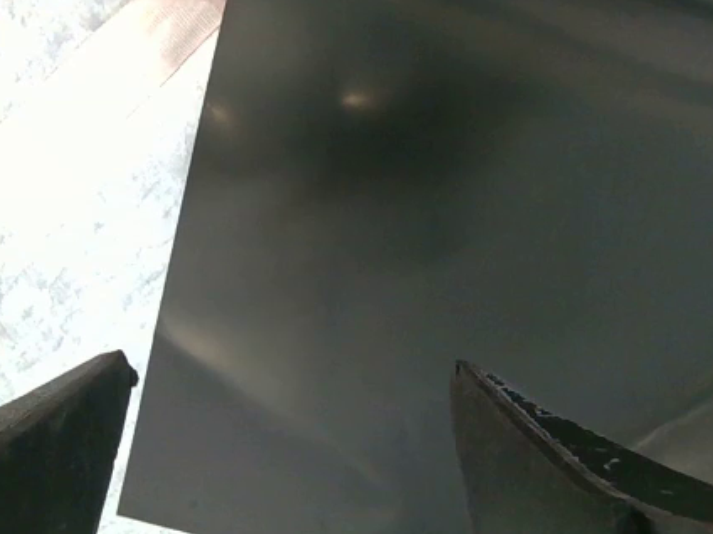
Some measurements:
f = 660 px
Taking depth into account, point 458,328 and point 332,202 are 6.7 cm apart.
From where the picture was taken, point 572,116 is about 22.5 cm away.
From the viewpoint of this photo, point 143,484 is 26.2 cm away.
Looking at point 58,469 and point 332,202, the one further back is point 332,202.
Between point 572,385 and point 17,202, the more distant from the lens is point 572,385.
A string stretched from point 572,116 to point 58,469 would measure 18.9 cm.
